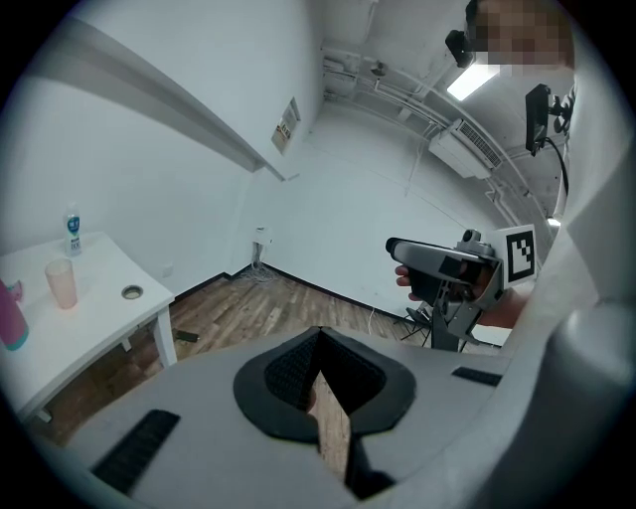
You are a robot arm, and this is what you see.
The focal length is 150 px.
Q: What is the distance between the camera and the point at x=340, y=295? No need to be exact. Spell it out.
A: Two hundred fifty-one centimetres.
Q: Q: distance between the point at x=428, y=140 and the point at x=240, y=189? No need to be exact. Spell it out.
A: Two hundred ninety-seven centimetres.
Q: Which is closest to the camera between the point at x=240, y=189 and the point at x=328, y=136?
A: The point at x=240, y=189.
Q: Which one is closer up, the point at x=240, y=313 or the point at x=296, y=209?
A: The point at x=240, y=313.
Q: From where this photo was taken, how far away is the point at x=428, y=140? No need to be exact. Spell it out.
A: One hundred eighty-four centimetres.
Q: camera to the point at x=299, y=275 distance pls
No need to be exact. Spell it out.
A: Two hundred fifty-one centimetres.
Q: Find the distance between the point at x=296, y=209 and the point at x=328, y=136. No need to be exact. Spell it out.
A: One hundred twenty-seven centimetres.
